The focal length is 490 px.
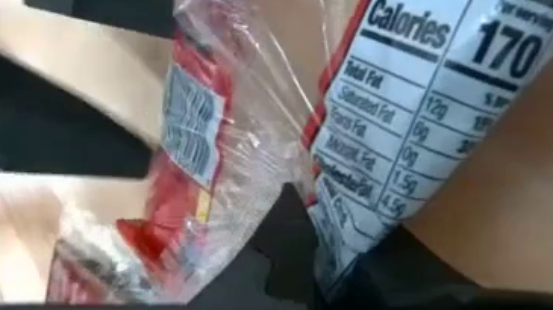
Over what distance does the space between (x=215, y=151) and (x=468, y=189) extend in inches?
2.70

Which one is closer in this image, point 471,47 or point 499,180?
point 471,47

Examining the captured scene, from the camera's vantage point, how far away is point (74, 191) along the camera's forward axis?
0.785 feet

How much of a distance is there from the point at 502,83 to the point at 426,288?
2.9 centimetres

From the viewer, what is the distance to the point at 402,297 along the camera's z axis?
0.063 meters

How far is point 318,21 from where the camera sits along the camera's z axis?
13.4 cm

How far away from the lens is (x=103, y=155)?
117mm

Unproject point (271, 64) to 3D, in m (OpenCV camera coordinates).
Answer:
(-0.001, -0.026, 0.140)

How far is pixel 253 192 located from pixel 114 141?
0.130ft

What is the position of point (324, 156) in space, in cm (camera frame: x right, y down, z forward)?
(0.8, 0.0, 8.7)

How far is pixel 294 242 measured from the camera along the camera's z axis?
77 millimetres

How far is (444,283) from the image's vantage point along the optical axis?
2.64 inches

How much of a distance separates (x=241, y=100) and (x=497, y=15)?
3.36 inches

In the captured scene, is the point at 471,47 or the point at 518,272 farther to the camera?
the point at 518,272

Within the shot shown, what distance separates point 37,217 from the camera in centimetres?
26.8

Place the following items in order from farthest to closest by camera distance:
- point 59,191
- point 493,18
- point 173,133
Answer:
1. point 59,191
2. point 173,133
3. point 493,18

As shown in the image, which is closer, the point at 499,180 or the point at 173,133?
the point at 499,180

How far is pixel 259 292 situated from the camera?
63 millimetres

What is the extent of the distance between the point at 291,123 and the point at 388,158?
57 millimetres

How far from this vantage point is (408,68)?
2.90 inches

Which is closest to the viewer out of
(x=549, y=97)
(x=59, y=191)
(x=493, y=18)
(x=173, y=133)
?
(x=493, y=18)

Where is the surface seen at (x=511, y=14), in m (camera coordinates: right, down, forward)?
(0.030, -0.018, 0.063)

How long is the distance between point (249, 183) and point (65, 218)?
5.86 inches
